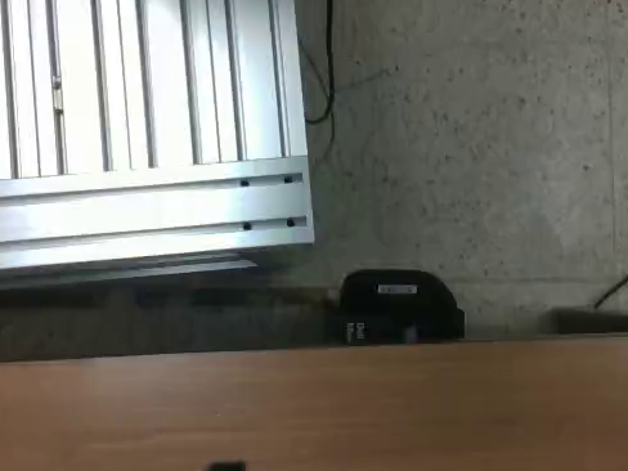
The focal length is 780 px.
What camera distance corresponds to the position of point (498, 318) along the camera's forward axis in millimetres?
1324

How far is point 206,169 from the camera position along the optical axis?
0.52 m

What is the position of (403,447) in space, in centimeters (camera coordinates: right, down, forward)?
(6.5, 15.5, 58.3)

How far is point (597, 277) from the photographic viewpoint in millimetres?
1335

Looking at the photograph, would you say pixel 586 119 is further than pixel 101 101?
Yes

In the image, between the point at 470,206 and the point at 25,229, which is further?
the point at 470,206

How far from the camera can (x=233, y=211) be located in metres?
0.52

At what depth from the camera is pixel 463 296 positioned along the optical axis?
1321 mm

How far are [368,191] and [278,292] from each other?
8.98 inches

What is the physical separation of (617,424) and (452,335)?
1.099ft

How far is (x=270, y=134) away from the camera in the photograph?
0.53m

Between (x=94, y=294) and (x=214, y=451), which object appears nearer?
(x=214, y=451)

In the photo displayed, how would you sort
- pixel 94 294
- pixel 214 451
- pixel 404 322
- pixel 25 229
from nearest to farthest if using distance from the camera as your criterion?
1. pixel 25 229
2. pixel 214 451
3. pixel 404 322
4. pixel 94 294

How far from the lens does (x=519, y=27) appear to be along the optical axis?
134.1cm

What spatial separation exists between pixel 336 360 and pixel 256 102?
19.9cm

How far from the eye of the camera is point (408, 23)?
1.33m

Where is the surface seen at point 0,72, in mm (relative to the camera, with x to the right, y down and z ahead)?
(-210, -109, 527)

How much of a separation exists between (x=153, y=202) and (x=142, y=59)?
0.10m

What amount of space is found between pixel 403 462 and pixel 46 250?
29.4 cm

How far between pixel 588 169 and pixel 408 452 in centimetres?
89.6

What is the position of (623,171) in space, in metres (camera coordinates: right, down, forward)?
(0.524, -0.108, 1.344)

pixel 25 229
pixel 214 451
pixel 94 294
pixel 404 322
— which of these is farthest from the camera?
pixel 94 294

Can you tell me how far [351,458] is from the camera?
0.58 meters
